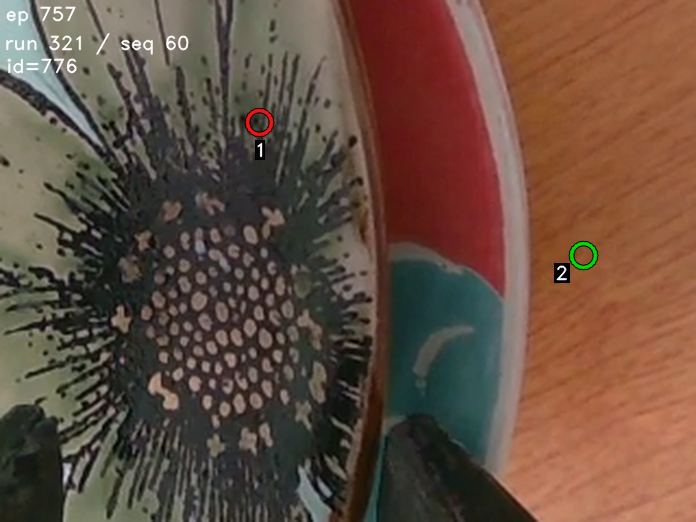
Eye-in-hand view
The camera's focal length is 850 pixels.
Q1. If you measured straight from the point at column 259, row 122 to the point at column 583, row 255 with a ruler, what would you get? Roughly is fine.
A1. Best guess: 5 cm.

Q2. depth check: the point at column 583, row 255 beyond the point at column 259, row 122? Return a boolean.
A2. true

